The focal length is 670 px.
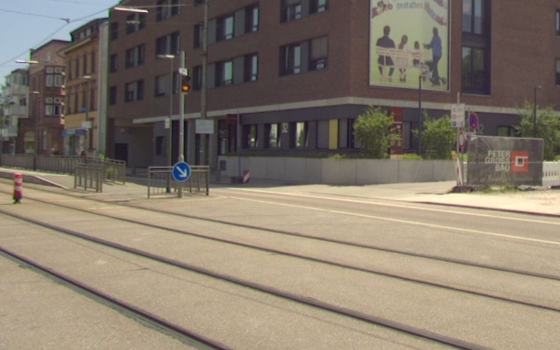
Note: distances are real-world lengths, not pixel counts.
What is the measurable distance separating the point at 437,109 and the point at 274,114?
9503mm

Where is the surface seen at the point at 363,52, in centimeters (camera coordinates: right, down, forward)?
(402, -576, 3189)

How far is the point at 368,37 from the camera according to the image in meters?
31.9

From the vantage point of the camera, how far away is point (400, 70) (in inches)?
1294

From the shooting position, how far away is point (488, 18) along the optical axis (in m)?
35.2

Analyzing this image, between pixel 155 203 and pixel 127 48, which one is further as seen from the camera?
pixel 127 48

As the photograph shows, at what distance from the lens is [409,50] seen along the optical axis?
108 feet

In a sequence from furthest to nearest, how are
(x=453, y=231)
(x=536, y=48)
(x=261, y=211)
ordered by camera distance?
(x=536, y=48) → (x=261, y=211) → (x=453, y=231)

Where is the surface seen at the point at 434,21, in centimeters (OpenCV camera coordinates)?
(797, -777, 3366)

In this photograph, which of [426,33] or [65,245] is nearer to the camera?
[65,245]

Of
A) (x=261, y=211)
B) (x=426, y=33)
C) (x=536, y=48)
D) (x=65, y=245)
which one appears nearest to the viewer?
(x=65, y=245)

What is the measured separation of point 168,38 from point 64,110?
31.8m

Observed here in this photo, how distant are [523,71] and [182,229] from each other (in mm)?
28297

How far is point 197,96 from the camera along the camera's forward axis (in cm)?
4763

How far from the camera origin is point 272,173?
35.8m

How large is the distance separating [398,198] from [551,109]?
15819mm

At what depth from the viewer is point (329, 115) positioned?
33.2 m

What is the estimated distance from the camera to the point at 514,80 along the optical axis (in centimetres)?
3598

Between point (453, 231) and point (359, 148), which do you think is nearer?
point (453, 231)

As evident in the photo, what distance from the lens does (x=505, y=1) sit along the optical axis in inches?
1402

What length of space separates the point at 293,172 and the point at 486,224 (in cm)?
2019

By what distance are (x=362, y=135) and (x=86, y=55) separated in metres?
49.8

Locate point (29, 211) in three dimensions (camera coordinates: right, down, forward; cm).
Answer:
(-601, 82, 1801)
